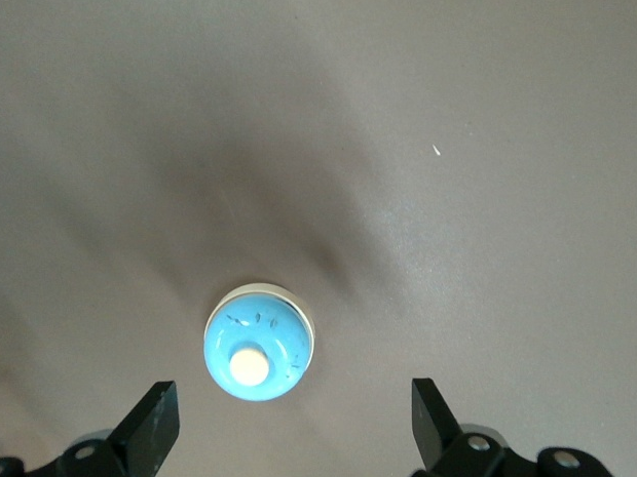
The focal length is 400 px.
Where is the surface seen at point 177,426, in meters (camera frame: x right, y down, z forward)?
(-0.053, 0.070, 0.148)

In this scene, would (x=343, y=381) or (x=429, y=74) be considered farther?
(x=343, y=381)

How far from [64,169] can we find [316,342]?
175 millimetres

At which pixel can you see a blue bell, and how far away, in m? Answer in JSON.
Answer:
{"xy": [259, 345], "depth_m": 0.199}

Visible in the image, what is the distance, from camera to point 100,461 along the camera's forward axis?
3.90 inches

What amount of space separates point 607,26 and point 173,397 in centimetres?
27.6

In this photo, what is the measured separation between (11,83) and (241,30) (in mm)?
129

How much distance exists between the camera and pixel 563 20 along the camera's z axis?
8.22 inches

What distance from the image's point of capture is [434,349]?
0.237 m

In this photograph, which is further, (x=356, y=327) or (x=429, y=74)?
(x=356, y=327)

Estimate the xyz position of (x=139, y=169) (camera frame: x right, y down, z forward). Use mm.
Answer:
(-100, -39, 222)

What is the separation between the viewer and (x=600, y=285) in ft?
0.755

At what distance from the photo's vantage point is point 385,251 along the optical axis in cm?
22.9

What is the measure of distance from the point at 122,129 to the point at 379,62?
14.5 centimetres

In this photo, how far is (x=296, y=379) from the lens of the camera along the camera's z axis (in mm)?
211

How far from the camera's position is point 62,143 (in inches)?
8.68

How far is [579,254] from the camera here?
228 millimetres

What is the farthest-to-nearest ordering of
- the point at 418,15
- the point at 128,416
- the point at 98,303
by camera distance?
the point at 98,303 > the point at 418,15 > the point at 128,416
